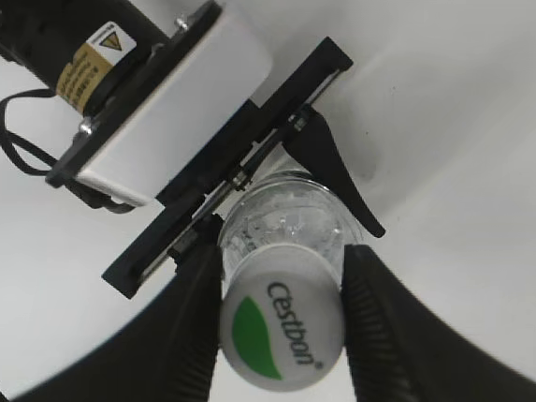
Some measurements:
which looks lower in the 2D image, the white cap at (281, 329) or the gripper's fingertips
the white cap at (281, 329)

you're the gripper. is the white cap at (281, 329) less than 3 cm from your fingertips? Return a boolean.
true

